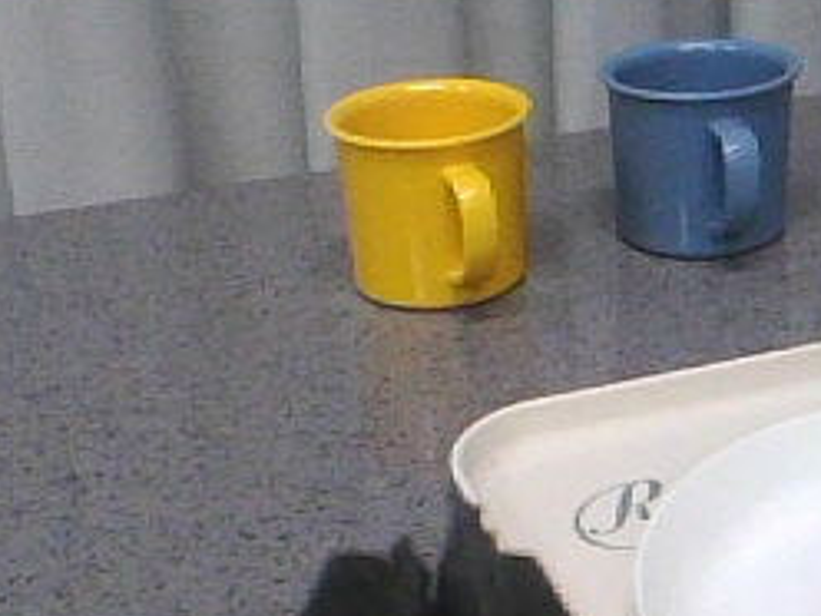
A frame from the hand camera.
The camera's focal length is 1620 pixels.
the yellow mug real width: 7cm
